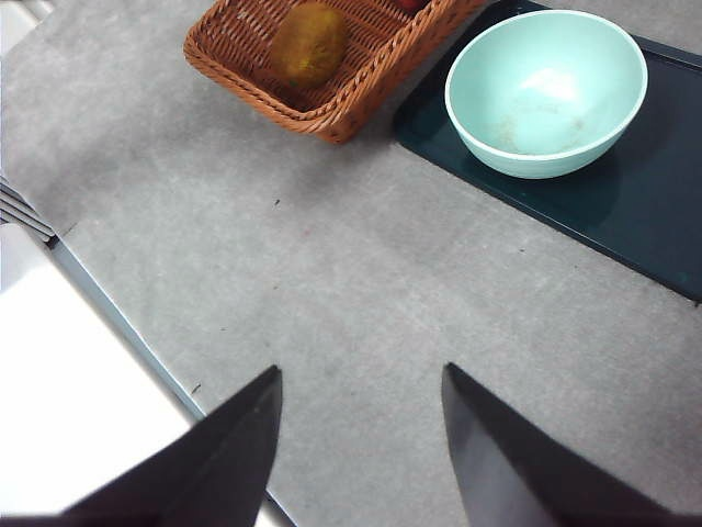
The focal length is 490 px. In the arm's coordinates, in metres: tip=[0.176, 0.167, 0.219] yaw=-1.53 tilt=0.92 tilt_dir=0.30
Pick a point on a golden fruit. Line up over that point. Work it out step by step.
Golden fruit: at (309, 42)
Where the gripper would land: (467, 472)
Error right in the image ≈ -0.085 m
Error up in the image ≈ 0.316 m
Image right, in the arm's axes = (cos(yaw), sin(yaw)) = (cos(-1.53), sin(-1.53)) = (0.041, -0.999)
Image up, in the arm's axes = (-sin(yaw), cos(yaw)) = (0.999, 0.041)
Move = error right × image right + error up × image up = -0.085 × (0.041, -0.999) + 0.316 × (0.999, 0.041) = (0.312, 0.098) m
Goal = tip + move = (0.176, 0.167) + (0.312, 0.098) = (0.488, 0.265) m
Length of the move = √(0.312² + 0.098²) = 0.327 m
Lined up before moving (within 0.02 m)? 0.327 ≥ 0.02, so no
